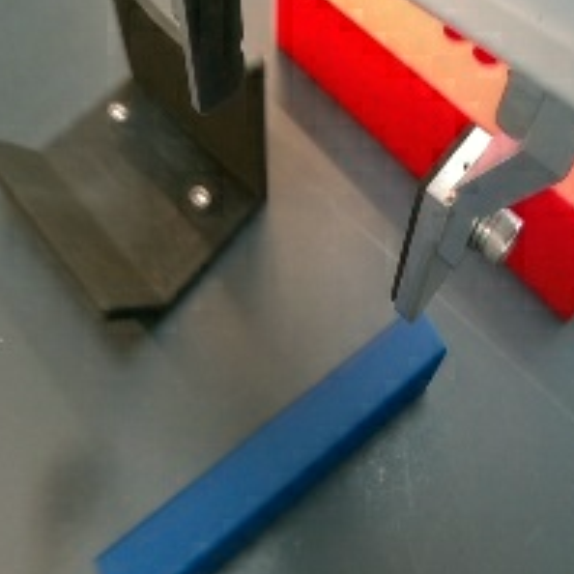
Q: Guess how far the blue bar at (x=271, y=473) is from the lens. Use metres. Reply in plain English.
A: The distance between the lens and the blue bar at (x=271, y=473) is 0.173 m.
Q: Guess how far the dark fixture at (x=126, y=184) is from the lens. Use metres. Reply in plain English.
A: The distance between the lens and the dark fixture at (x=126, y=184) is 0.261 m.
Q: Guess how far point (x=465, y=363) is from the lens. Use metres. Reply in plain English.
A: The distance between the lens and point (x=465, y=363) is 0.226 m.
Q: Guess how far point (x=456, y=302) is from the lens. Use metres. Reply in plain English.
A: The distance between the lens and point (x=456, y=302) is 0.240 m.
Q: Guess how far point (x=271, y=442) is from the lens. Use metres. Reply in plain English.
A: The distance between the lens and point (x=271, y=442) is 0.178 m.
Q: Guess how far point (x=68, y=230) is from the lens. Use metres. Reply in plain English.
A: The distance between the lens and point (x=68, y=230) is 0.223 m.
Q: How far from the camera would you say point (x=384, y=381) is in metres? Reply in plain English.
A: The camera's distance to point (x=384, y=381) comes out to 0.188 m.
